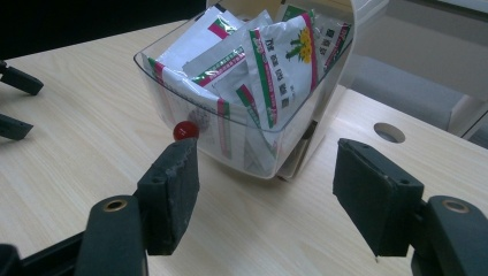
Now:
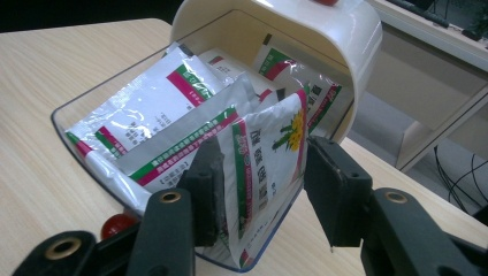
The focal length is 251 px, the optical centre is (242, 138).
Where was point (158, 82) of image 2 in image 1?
[202, 33]
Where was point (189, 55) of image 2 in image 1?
[222, 11]
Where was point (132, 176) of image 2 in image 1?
[194, 80]
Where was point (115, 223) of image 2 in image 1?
[182, 125]
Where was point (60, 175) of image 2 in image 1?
[128, 139]
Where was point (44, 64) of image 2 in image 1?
[105, 63]
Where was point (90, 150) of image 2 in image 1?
[164, 66]
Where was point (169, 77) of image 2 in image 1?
[210, 28]
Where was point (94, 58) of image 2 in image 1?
hidden
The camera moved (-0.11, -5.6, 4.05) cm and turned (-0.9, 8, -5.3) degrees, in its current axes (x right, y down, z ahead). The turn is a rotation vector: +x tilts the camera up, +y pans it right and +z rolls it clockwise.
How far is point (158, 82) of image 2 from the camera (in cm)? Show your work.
Match in image 1: (202, 33)
Lens distortion: small
Without the rotation = (202, 33) rotated by (0.9, -8, 5.3) degrees = (175, 20)
Disparity in y = 20 - 82 = -62 px
Pixels from centre = 20 - 138 = -118 px
Depth = (focal length · move down - pixels from centre · move ahead) / disparity = (251 · (-5.6) - (-118) · 4.05) / (-62) = (-1405.6 - (-477.9)) / (-62) = -927.7 / (-62) = 15.0 cm
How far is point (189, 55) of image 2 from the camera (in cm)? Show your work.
Match in image 1: (222, 11)
Lens distortion: small
Without the rotation = (222, 11) rotated by (0.9, -8, 5.3) degrees = (198, 1)
Disparity in y = 1 - 55 = -54 px
Pixels from centre = 1 - 138 = -137 px
Depth = (focal length · move down - pixels from centre · move ahead) / disparity = (251 · (-5.6) - (-137) · 4.05) / (-54) = (-1405.6 - (-554.85)) / (-54) = -850.75 / (-54) = 15.8 cm
